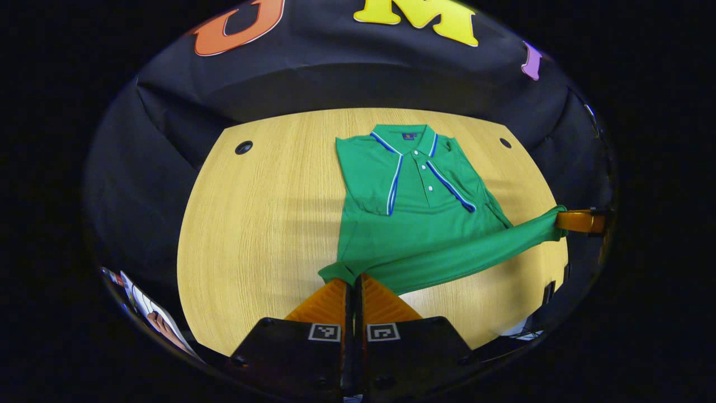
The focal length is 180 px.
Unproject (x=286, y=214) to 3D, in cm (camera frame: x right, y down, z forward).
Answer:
(-12.6, 1.8, 30.2)

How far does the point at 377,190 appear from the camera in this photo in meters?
0.32

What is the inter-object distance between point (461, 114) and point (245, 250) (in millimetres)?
760

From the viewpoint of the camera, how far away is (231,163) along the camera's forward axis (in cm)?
36.7

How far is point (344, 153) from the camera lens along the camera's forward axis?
1.158 feet

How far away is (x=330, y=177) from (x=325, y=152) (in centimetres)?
8.1

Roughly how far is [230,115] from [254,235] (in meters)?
0.47

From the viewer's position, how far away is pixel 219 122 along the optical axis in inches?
16.24

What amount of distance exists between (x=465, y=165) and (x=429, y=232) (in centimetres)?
21.3

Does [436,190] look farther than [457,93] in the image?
No

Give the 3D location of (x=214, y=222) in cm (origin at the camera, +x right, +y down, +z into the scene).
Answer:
(-30.1, 4.2, 29.0)

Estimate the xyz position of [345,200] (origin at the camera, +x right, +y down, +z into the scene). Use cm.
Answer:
(-1.8, -1.0, 31.1)

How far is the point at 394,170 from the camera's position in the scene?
1.108 ft

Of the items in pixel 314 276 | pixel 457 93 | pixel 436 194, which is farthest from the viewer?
pixel 457 93

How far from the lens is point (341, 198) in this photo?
1.037 feet

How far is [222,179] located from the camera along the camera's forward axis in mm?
343

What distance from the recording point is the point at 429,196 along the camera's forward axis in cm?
30.9

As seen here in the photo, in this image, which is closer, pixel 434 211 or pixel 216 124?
pixel 434 211

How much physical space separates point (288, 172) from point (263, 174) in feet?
0.20

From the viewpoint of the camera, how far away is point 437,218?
291 mm

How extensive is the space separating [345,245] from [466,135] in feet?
1.61

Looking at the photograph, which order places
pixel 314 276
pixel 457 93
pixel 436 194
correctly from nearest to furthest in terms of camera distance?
pixel 314 276
pixel 436 194
pixel 457 93
